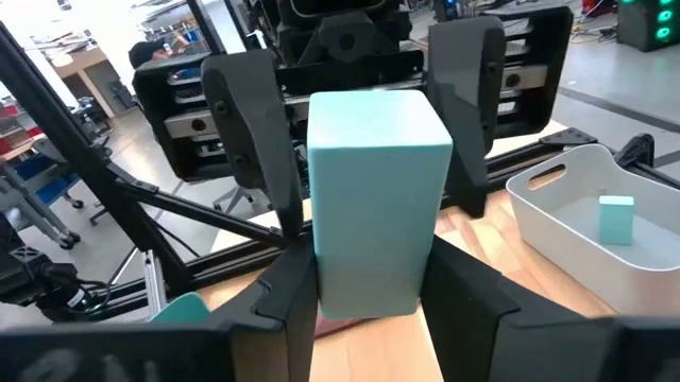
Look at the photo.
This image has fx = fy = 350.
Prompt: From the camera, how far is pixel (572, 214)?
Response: Approximately 45.2 cm.

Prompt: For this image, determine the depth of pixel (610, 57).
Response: 281.4 cm or so.

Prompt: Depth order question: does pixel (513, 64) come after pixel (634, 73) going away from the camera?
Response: No

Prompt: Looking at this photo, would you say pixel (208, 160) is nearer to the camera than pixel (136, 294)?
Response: Yes

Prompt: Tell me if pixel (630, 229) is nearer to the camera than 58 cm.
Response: Yes

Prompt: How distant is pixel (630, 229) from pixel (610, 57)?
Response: Roughly 330.8 cm.

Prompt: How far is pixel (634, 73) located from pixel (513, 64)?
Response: Close to 318.9 cm.

